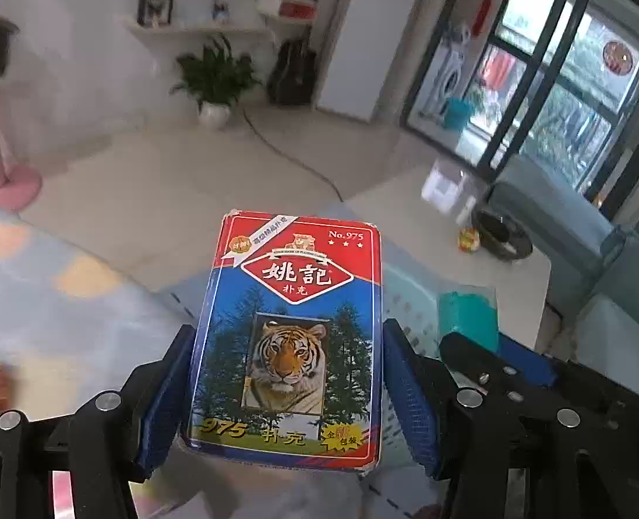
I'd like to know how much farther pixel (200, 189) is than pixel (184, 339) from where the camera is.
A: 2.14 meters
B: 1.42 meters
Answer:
B
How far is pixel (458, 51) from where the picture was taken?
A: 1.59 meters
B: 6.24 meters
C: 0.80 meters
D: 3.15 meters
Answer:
D
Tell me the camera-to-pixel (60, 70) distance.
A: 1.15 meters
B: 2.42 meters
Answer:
A
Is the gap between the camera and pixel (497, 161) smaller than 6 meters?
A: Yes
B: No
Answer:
A
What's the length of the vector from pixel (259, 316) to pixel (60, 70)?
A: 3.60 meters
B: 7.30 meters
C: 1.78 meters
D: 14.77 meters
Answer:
C
